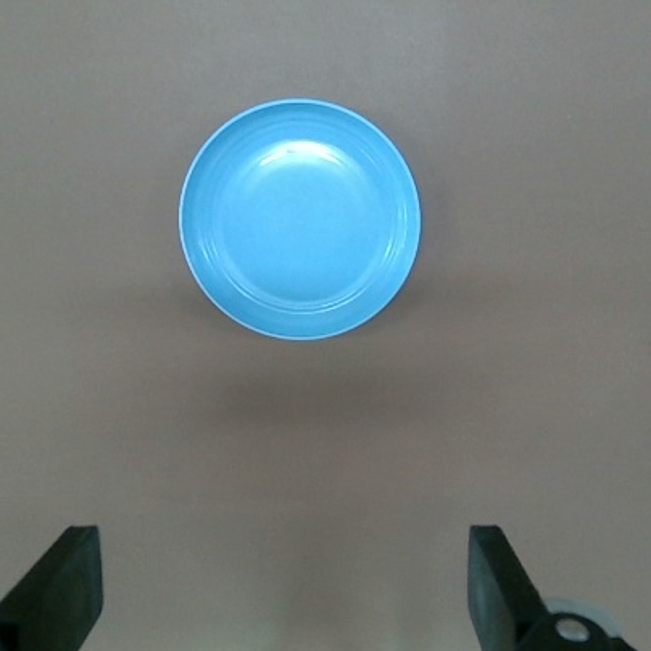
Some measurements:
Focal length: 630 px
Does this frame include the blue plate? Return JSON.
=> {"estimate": true}
